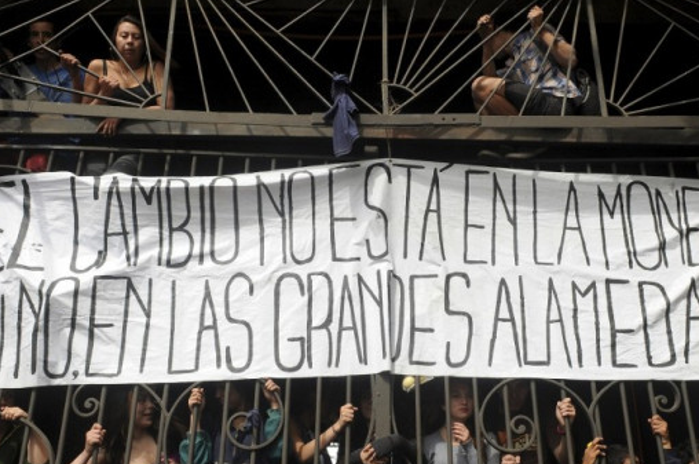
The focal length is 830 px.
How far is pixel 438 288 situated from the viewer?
421cm

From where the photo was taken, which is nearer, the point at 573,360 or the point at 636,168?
the point at 573,360

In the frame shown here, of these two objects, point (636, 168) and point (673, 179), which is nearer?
point (673, 179)

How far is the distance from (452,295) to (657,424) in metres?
1.16

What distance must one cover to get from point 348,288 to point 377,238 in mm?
307

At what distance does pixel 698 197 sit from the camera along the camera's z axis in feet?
14.8

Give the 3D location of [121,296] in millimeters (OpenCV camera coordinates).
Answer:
(-1152, 327, 4250)

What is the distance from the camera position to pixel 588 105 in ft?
15.6

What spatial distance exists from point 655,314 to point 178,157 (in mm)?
2966

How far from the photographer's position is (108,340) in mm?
4155

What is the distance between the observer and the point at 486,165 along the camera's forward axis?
181 inches

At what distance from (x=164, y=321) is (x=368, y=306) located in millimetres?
1021

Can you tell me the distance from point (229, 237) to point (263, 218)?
8.1 inches

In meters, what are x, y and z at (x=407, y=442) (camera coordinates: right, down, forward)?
(0.28, 1.00, 3.95)

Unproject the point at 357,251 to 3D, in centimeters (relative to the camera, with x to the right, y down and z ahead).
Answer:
(4, 10, 430)

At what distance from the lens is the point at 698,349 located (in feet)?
13.6

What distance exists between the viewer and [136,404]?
4.16m

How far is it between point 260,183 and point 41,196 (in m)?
1.16

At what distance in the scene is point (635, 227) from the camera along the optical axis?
4.43 m

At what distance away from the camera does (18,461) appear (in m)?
4.07
